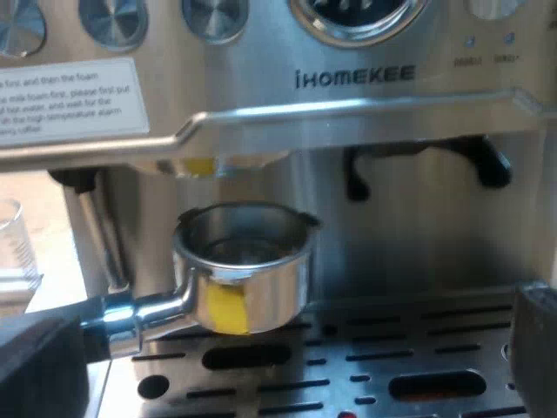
Input: depth from camera for pixel <350, 324>
No need to be exact.
Output: around 0.35 metres
Input: whats closer to the camera the holder located at <248, 279> or pixel <163, 386>
Output: the holder located at <248, 279>
Input: Let me know the depth of pixel <89, 261>. No need to be exact.
Output: around 0.34 metres
Input: What distance is there between pixel <431, 182> and the holder located at <248, 279>? No need to be exact.
Output: around 0.17 metres
Input: dist pixel <376, 330> to pixel <89, 261>? No need to be exact.
Output: around 0.19 metres
Input: Estimate how far from the lens pixel <436, 23> is. No need to be exact.
Output: around 0.17 metres
Input: How far off is pixel <376, 330> from whoever took this picture? No need to be exact.
Output: around 0.35 metres
